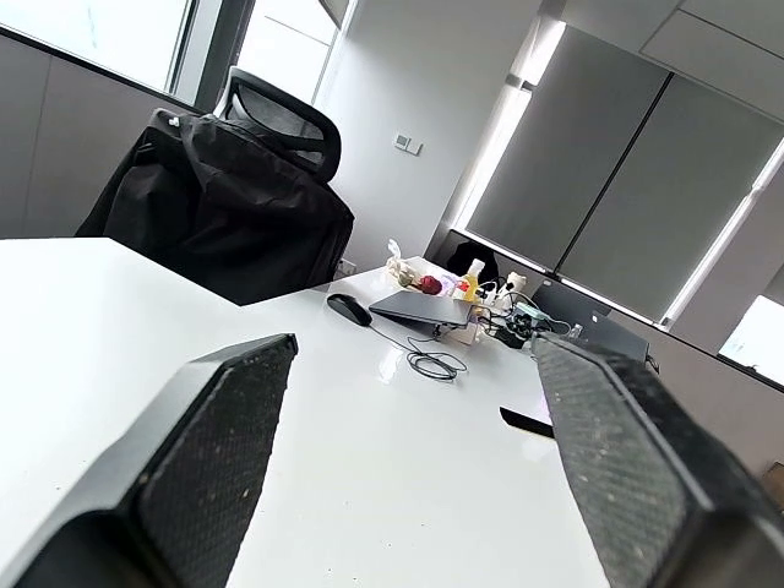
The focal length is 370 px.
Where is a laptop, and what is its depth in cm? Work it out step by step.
Location: (442, 311)
Endpoints: (380, 301), (469, 315)
Size in pixels = sqrt((469 - 380)^2 + (315 - 301)^2) = 90 px
Physical size ≈ 22.9 cm
Depth = focal length * physical size / size in pixels = 370 * 22.9 / 90 = 94.1 cm
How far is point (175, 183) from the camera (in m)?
0.779
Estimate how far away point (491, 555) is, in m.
0.358
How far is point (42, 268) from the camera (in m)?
0.436
